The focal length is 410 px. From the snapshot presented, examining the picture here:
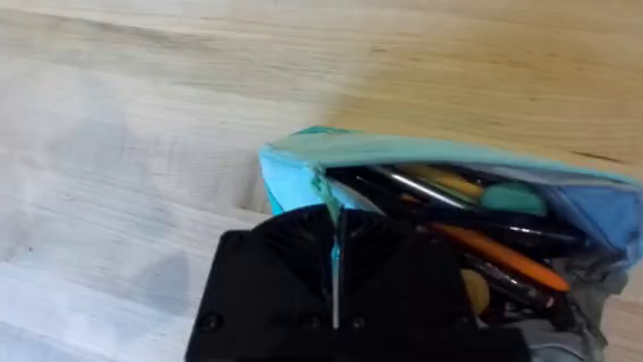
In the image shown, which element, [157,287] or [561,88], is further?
[157,287]

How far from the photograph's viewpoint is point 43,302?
34.8 centimetres

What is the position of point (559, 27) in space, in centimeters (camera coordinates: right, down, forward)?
(17.7, -11.4, 30.1)

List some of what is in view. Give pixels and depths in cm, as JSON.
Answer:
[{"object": "bag", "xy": [608, 210], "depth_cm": 20.1}]

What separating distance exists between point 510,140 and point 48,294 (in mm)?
388

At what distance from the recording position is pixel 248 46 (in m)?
0.350

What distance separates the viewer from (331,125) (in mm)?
324

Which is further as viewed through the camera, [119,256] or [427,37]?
[119,256]

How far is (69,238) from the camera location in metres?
0.354

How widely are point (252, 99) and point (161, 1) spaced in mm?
135

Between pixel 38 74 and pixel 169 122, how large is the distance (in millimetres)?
148

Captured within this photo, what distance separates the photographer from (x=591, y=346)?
219mm

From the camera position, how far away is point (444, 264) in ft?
0.490

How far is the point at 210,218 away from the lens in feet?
1.088

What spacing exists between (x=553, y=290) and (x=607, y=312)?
0.178 ft

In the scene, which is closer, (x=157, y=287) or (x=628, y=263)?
(x=628, y=263)

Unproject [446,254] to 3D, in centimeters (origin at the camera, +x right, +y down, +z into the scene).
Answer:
(4.7, 2.8, 15.5)

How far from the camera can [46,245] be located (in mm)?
357
